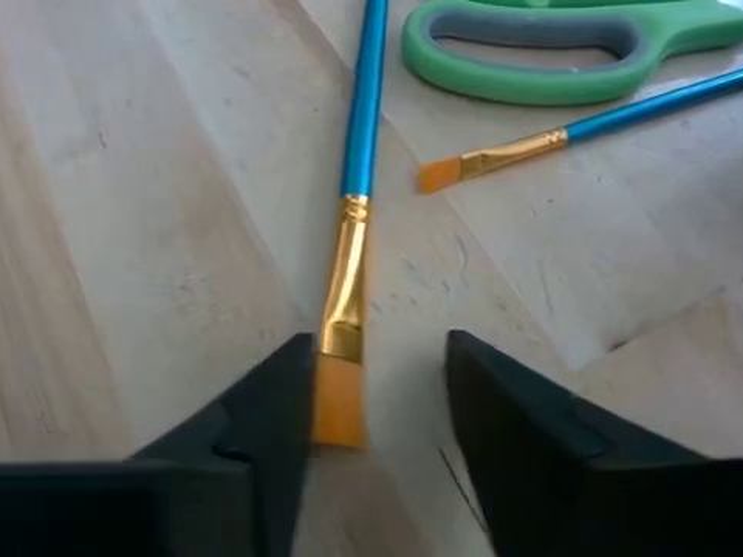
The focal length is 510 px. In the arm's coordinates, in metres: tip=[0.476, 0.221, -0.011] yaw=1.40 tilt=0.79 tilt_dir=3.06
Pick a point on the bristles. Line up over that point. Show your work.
Bristles: pixel (338, 406)
Where the gripper would land: (391, 359)
Offset right in the image ≈ -0.010 m
Offset up in the image ≈ -0.012 m
Image right, in the arm's axes = (cos(yaw), sin(yaw)) = (cos(1.40), sin(1.40)) = (0.170, 0.985)
Image up, in the arm's axes = (-sin(yaw), cos(yaw)) = (-0.985, 0.170)
Move = offset right × image right + offset up × image up = -0.010 × (0.170, 0.985) + (-0.012) × (-0.985, 0.170) = (0.010, -0.012) m
New position = tip + move = (0.476, 0.221) + (0.010, -0.012) = (0.486, 0.209) m
Length of the move = √(0.010² + (-0.012)²) = 0.016 m
Lined up to begin with (within 0.02 m)? 0.016 < 0.02, so yes
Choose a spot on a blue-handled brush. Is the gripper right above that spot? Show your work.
Blue-handled brush: pixel (353, 140)
Where the gripper would land: (391, 359)
Offset right in the image ≈ -0.007 m
Offset up in the image ≈ 0.052 m
Image right, in the arm's axes = (cos(yaw), sin(yaw)) = (cos(1.40), sin(1.40)) = (0.170, 0.985)
Image up, in the arm's axes = (-sin(yaw), cos(yaw)) = (-0.985, 0.170)
Move = offset right × image right + offset up × image up = -0.007 × (0.170, 0.985) + 0.052 × (-0.985, 0.170) = (-0.052, 0.002) m
New position = tip + move = (0.476, 0.221) + (-0.052, 0.002) = (0.424, 0.223) m
Length of the move = √((-0.052)² + 0.002²) = 0.052 m
Lined up (within 0.02 m)? 0.052 ≥ 0.02, so no
